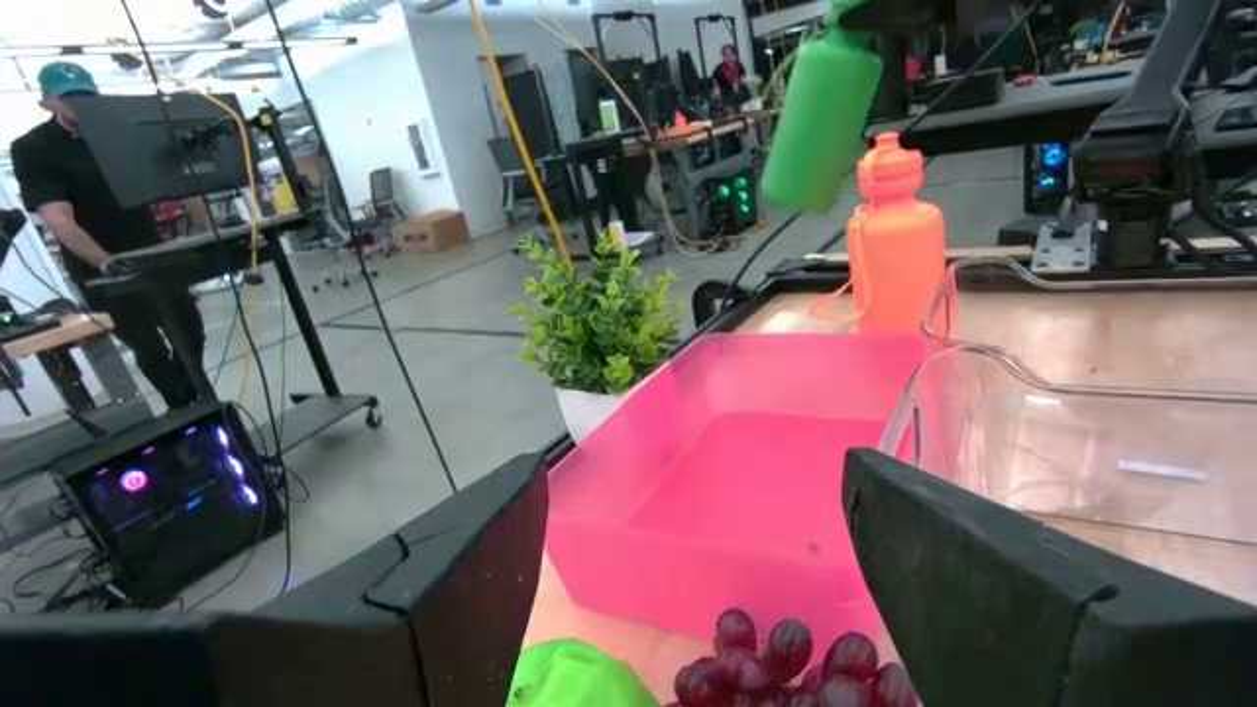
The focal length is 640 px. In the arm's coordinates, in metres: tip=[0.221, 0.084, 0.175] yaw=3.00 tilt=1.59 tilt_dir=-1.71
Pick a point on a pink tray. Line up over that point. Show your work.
Pink tray: at (727, 489)
Spot straight below the gripper: below the picture
Gap right in the picture ~ 0.021 m
Gap up in the picture ~ 0.283 m
Picture right, in the arm's axes = (cos(yaw), sin(yaw)) = (cos(3.00), sin(3.00)) = (-0.990, 0.141)
Picture up, in the arm's axes = (-sin(yaw), cos(yaw)) = (-0.141, -0.990)
Move = gap right * picture right + gap up * picture up = 0.021 * (-0.990, 0.141) + 0.283 * (-0.141, -0.990) = (-0.061, -0.277) m
New position = tip + move = (0.221, 0.084) + (-0.061, -0.277) = (0.160, -0.193) m
Distance to move = sqrt((-0.061)**2 + (-0.277)**2) = 0.284 m
Lined up before moving (within 0.02 m)? 0.284 >= 0.02, so no
